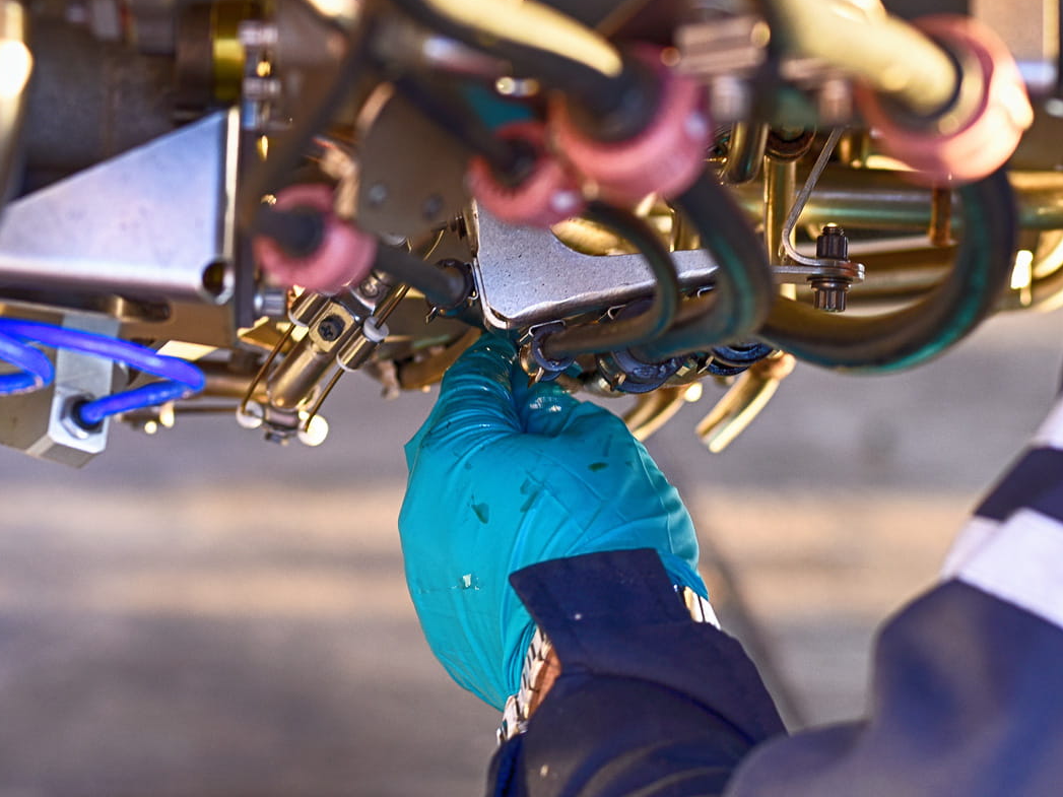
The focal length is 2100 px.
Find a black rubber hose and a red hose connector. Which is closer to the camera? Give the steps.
Black rubber hose: pixel (922, 314), depth ~ 73.9 cm
Red hose connector: pixel (971, 134), depth ~ 65.0 cm
Comparison: 65.0 < 73.9
Closer to the camera: red hose connector
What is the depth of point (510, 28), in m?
0.62
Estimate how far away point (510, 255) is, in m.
0.94
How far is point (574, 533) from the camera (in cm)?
106.6
